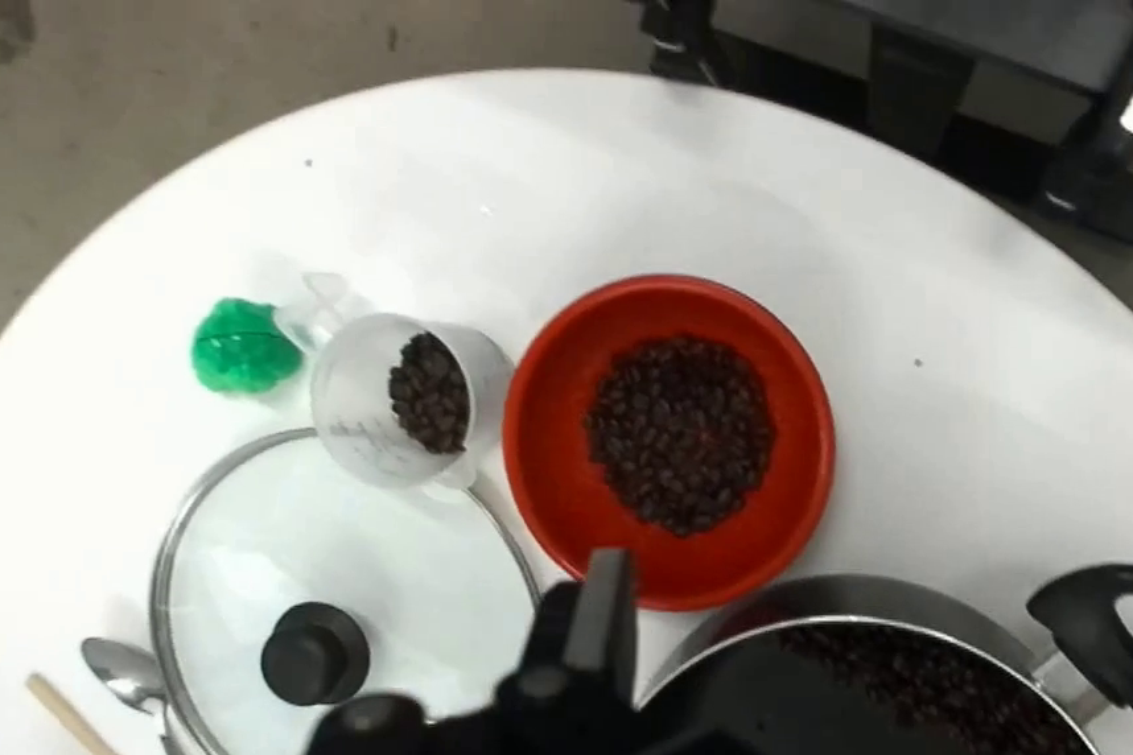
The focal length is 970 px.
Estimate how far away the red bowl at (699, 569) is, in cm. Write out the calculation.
Physical span ≈ 15.1 cm
Opposite edges: (516, 373), (823, 506)
Span in the image = √((823 - 516)² + (506 - 373)²) = 335 px
Distance = focal length · physical span / span in the image = 970 · 15.1 / 335 = 43.7 cm
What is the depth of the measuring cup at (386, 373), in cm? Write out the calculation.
Physical span ≈ 9.3 cm
Opposite edges: (348, 470), (409, 318)
Span in the image = √((409 - 348)² + (470 - 318)²) = 164 px
Distance = focal length · physical span / span in the image = 970 · 9.3 / 164 = 55.0 cm
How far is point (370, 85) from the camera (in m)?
1.246
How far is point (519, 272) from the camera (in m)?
0.520
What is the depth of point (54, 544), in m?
0.599
